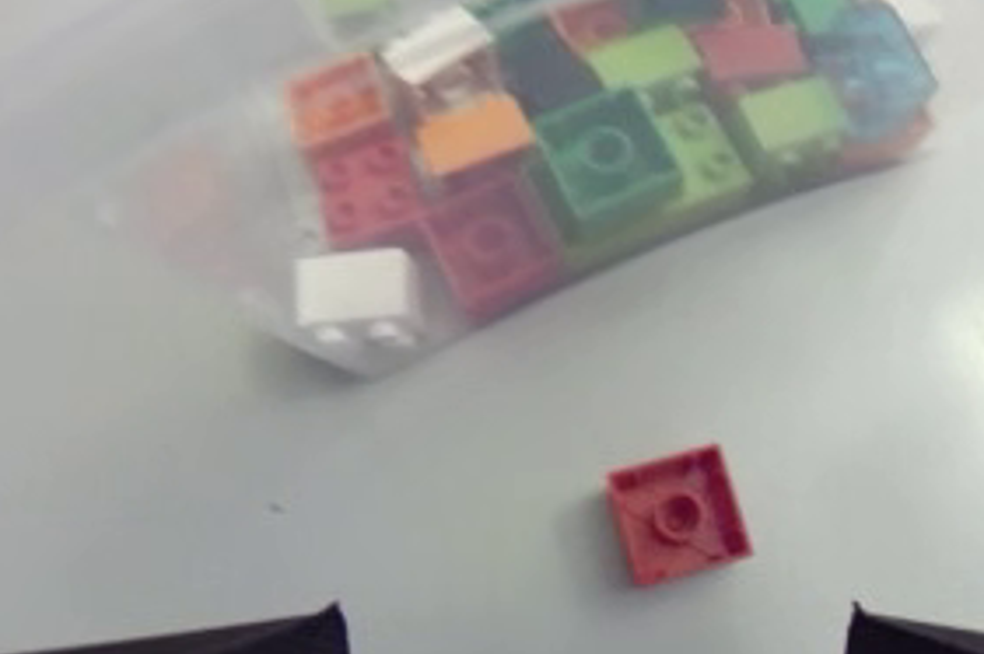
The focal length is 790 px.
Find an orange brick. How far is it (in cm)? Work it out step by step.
Location: (481, 131)
Endpoints: (422, 153), (524, 114)
Span in the image = sqrt((524 - 422)^2 + (153 - 114)^2) = 109 px
True span ≈ 1.9 cm
Distance = focal length * true span / span in the image = 790 * 1.9 / 109 = 13.8 cm
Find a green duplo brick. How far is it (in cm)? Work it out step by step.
Location: (614, 173)
Endpoints: (556, 179), (660, 137)
Span in the image = sqrt((660 - 556)^2 + (179 - 137)^2) = 112 px
True span ≈ 2.5 cm
Distance = focal length * true span / span in the image = 790 * 2.5 / 112 = 17.6 cm
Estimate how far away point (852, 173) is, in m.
0.245
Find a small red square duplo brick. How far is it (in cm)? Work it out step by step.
Location: (677, 515)
Endpoints: (621, 532), (732, 498)
Span in the image = sqrt((732 - 621)^2 + (532 - 498)^2) = 116 px
True span ≈ 3.2 cm
Distance = focal length * true span / span in the image = 790 * 3.2 / 116 = 21.8 cm
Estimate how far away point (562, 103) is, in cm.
13.5
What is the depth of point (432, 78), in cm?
10.9
